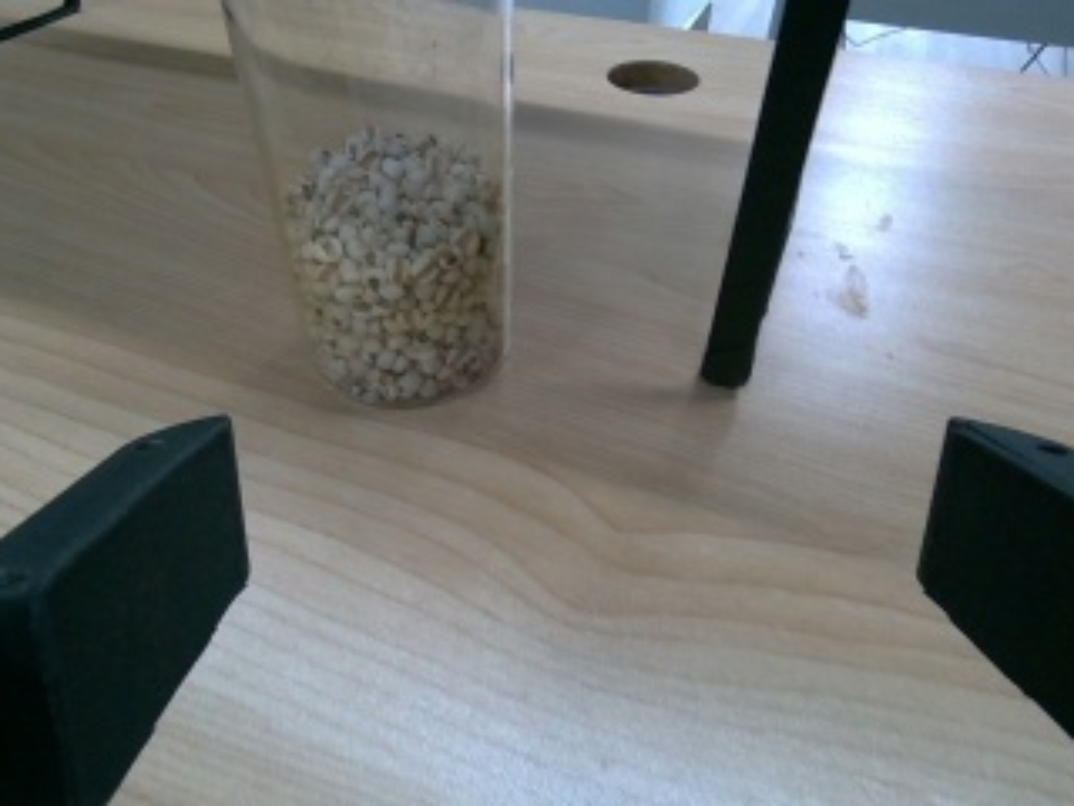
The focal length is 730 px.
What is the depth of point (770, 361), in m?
0.230
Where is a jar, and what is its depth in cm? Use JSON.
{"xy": [377, 75], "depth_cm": 15.0}
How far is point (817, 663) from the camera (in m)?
0.160
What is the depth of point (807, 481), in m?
0.196
